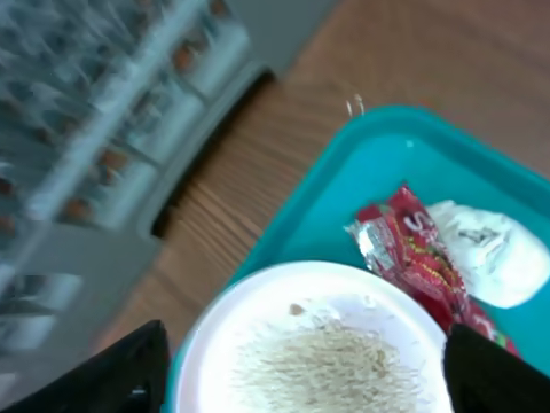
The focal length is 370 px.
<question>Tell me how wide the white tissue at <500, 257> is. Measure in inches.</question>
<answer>Just about 1.7 inches.</answer>
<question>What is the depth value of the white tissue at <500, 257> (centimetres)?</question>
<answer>It's roughly 19.9 centimetres from the lens.</answer>
